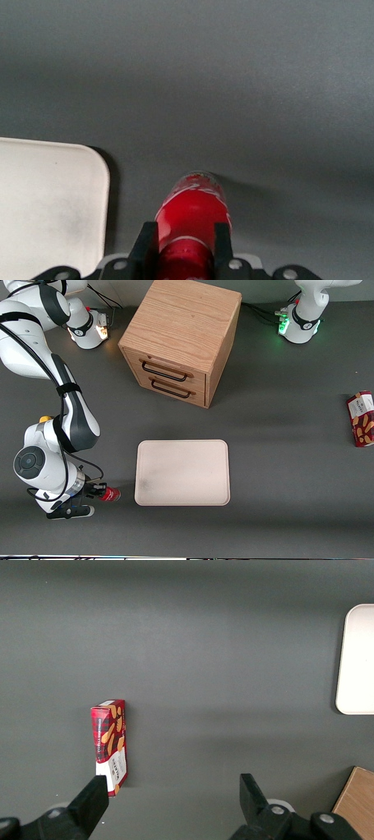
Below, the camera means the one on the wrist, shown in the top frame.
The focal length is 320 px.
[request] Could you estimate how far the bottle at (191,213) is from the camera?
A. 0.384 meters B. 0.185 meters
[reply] B
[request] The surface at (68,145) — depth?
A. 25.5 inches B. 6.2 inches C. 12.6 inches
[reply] C
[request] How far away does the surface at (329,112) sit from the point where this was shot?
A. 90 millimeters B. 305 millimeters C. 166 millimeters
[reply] B
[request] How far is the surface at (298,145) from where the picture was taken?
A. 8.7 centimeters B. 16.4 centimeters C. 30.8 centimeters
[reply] C
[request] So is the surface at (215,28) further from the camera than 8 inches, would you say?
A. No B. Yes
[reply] B
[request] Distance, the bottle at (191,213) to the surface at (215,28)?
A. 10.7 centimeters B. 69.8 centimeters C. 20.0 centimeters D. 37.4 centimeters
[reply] C
